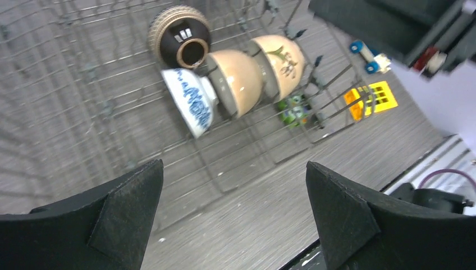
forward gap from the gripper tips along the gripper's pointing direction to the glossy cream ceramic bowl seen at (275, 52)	25.7 centimeters.
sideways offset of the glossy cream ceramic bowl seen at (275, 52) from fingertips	Right by 6.0 centimeters.
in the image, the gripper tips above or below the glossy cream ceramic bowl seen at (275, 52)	Below.
